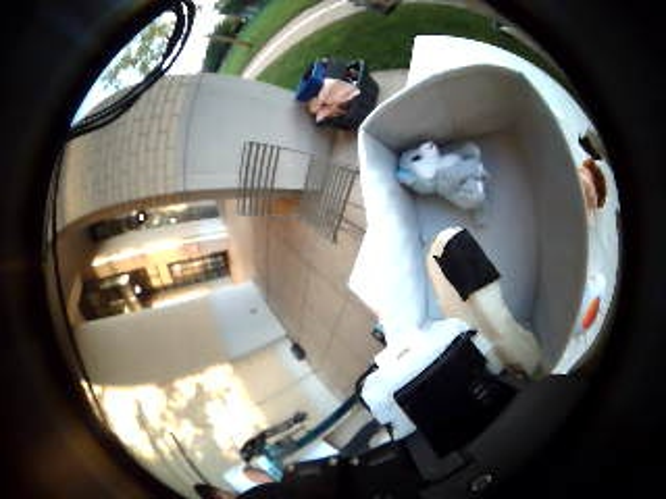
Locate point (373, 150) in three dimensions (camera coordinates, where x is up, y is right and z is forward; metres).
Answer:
(0.125, 0.055, 0.185)

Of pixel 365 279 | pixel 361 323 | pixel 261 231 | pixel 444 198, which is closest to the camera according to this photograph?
pixel 444 198

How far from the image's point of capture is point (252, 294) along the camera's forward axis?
3746mm

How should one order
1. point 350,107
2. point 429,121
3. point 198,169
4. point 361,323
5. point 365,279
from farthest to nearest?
point 361,323, point 350,107, point 198,169, point 365,279, point 429,121

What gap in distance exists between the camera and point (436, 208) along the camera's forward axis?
245 millimetres

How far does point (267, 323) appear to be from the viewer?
10.410 ft

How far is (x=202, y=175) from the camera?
775mm

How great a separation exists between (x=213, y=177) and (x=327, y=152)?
0.976 m

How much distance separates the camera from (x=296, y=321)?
2.537 metres

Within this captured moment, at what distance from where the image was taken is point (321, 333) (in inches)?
80.55

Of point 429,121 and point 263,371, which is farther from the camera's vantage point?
point 263,371

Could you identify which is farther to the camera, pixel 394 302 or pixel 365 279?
pixel 365 279

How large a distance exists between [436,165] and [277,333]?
3.725 m

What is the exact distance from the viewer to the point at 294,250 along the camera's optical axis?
2.122 metres

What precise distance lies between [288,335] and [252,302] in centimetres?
126.4

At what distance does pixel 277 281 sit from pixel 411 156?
2876 millimetres

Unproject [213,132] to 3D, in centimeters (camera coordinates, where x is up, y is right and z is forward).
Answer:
(71.6, -74.4, 69.4)

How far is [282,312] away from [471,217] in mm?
3309

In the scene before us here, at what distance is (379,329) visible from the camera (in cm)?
46.7

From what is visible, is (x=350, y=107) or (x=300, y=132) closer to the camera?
(x=350, y=107)

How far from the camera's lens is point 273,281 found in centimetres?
290.2

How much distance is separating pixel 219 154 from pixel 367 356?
2.240 m

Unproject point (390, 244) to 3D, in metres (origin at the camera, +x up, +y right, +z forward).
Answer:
(0.002, 0.074, 0.195)
